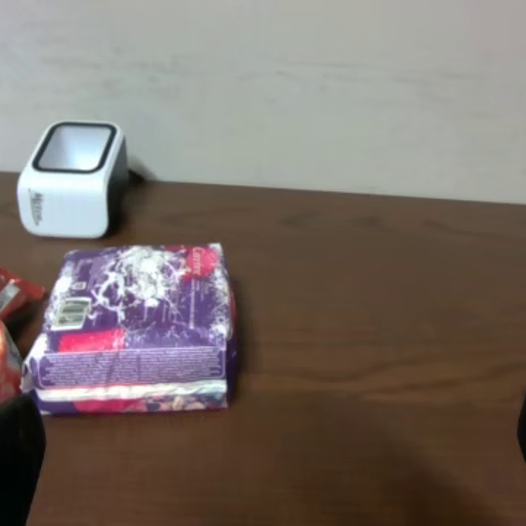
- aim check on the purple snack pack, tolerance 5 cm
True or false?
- False.
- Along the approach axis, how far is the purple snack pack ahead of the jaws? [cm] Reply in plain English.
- 15.3 cm more.
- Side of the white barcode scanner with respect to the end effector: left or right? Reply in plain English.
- My answer: left.
